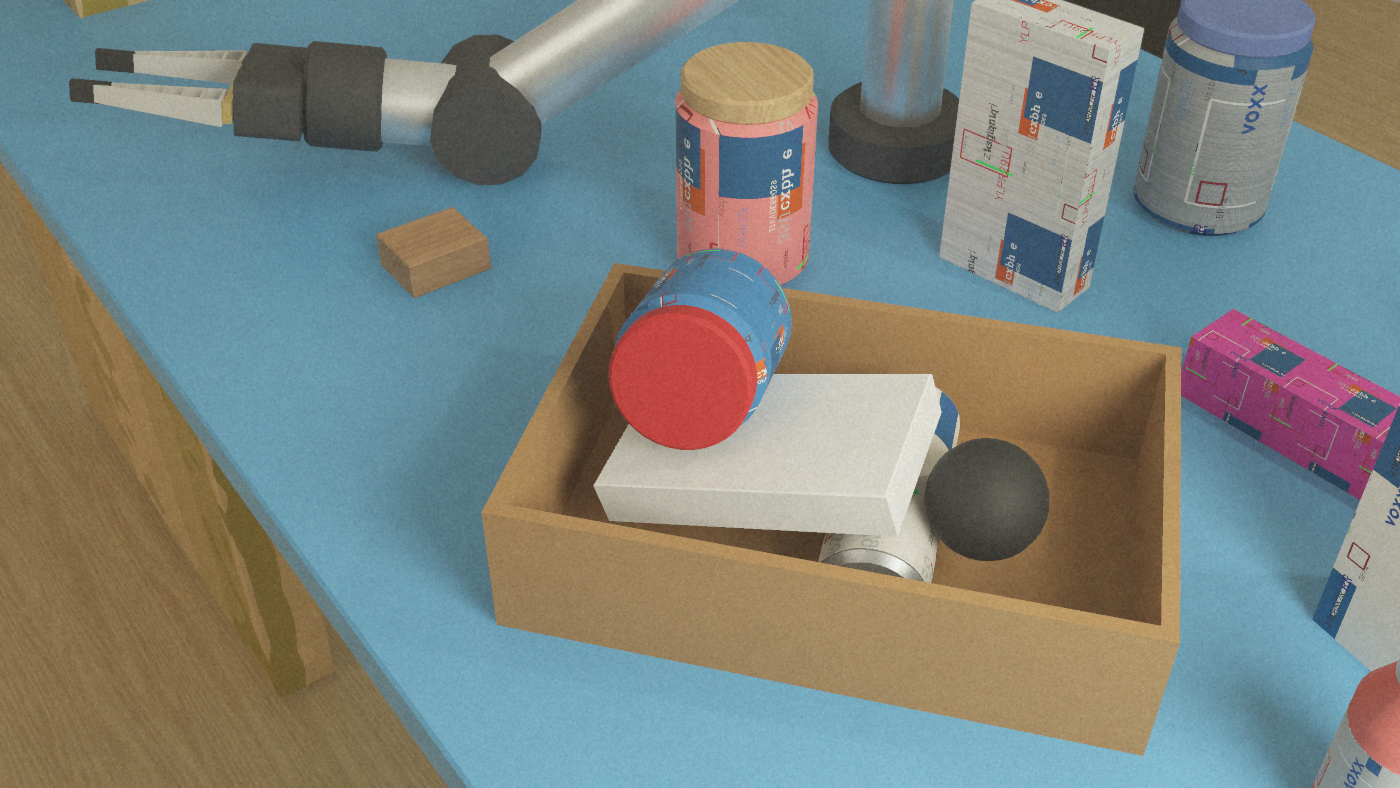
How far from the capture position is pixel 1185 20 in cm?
88.0

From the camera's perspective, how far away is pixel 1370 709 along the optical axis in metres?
0.55

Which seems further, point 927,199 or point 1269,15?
point 927,199

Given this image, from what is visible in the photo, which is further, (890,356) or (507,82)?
(507,82)

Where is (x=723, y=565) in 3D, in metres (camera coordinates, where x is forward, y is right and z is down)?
(0.623, 0.010, 0.074)

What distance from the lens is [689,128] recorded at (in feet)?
2.74

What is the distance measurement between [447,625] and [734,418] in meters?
0.17

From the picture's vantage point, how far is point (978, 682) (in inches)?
24.74

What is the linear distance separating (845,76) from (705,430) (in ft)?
1.74

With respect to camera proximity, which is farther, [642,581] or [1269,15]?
[1269,15]

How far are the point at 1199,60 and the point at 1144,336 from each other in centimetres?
17.2

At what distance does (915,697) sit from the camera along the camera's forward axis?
2.117 feet

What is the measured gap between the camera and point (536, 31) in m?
0.96

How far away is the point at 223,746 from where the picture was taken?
1712mm

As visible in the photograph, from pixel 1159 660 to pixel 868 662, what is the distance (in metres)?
0.12

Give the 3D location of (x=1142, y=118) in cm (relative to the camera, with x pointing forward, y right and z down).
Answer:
(106.4, 32.6, -20.3)

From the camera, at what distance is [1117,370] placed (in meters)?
0.74
